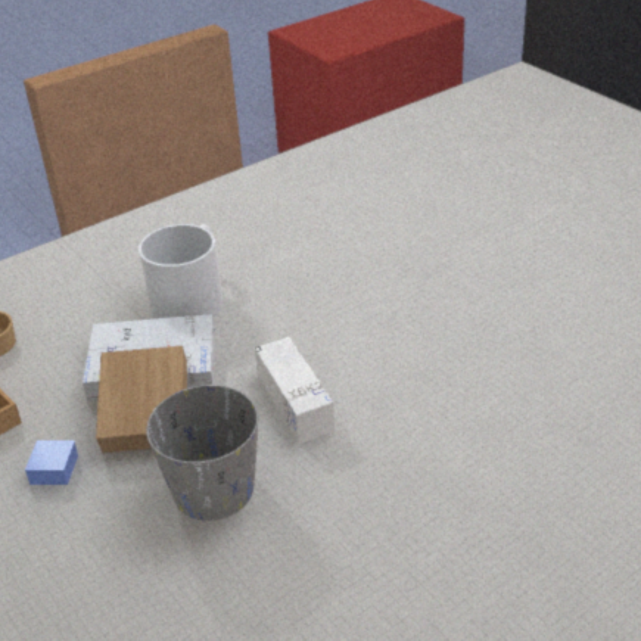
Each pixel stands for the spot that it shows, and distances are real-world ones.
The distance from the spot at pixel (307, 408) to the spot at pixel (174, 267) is 25cm.
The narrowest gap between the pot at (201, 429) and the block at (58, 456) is 10cm.
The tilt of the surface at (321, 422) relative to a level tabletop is 90 degrees.
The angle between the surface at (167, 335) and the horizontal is 0 degrees.
